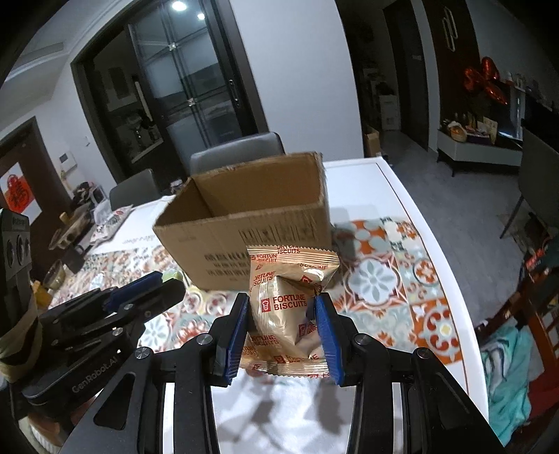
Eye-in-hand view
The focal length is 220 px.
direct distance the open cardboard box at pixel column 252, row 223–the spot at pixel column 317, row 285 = 12.5 cm
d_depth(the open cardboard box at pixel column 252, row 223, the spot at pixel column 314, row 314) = 11.1 cm
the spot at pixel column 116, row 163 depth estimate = 149.9 cm
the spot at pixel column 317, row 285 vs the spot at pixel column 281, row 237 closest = The spot at pixel column 317, row 285
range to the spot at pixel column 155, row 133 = 263.3 cm
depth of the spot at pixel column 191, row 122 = 131.5 cm
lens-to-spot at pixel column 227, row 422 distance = 18.6 cm
